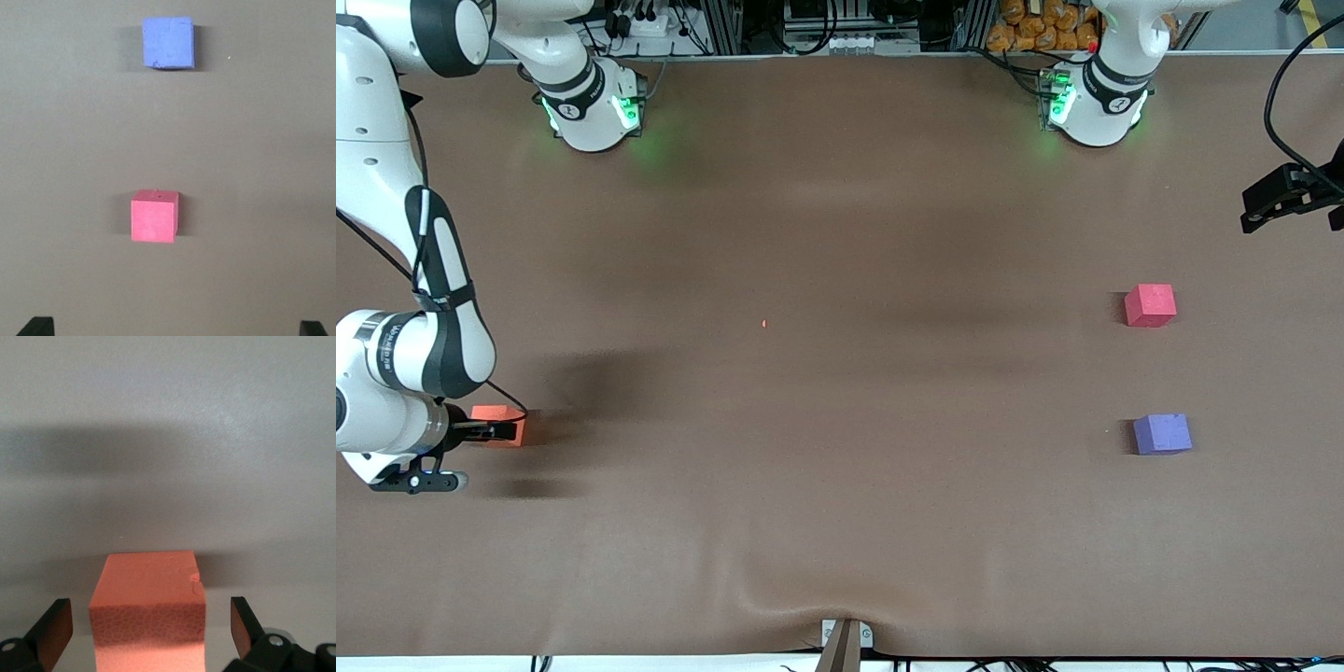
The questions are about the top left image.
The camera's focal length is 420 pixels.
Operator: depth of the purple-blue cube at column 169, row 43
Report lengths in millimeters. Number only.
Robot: 521
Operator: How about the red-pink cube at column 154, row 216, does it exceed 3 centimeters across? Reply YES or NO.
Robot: YES.
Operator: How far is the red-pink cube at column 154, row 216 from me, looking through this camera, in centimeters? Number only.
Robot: 57.4
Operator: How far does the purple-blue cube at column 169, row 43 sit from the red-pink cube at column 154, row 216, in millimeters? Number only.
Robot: 229
